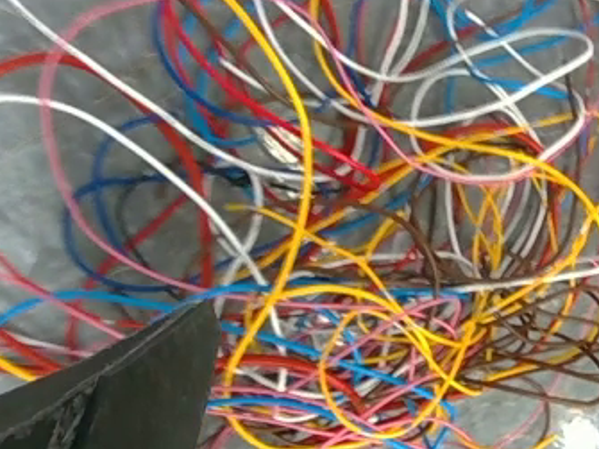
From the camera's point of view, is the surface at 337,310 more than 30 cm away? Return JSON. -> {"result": false}
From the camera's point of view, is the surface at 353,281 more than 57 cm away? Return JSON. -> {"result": false}
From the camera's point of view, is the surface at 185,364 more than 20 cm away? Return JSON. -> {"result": false}
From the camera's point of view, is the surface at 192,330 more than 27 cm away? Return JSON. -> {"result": false}
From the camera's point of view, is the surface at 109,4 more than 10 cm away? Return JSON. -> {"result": true}
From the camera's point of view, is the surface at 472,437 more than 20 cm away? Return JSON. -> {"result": true}
